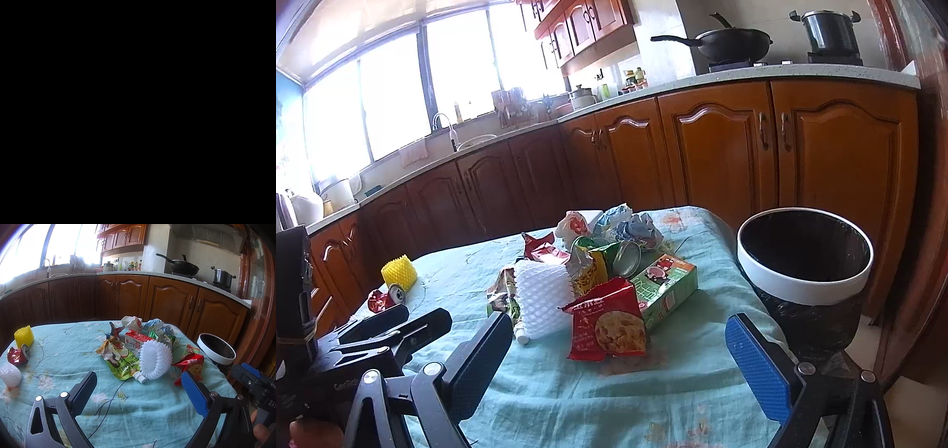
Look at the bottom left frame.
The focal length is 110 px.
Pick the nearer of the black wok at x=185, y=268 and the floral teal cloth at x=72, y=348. floral teal cloth
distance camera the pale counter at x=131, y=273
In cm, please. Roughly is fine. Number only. 109
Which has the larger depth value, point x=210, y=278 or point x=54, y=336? point x=210, y=278
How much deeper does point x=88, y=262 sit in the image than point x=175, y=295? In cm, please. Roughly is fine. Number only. 48
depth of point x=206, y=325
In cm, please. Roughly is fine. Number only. 83
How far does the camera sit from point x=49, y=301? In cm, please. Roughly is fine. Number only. 101
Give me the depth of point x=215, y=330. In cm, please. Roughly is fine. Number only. 80
